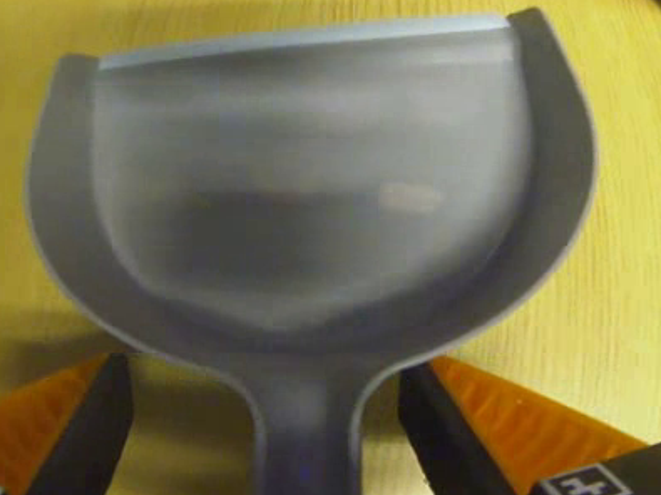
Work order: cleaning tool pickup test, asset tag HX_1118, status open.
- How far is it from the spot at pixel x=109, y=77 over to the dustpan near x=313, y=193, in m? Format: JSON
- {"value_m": 0.091}
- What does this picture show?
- A grey dustpan lies on a light wooden surface, with its handle between the black and orange fingers of a gripper.
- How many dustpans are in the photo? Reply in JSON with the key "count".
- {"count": 1}
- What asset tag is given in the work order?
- The asset tag is HX_1118.
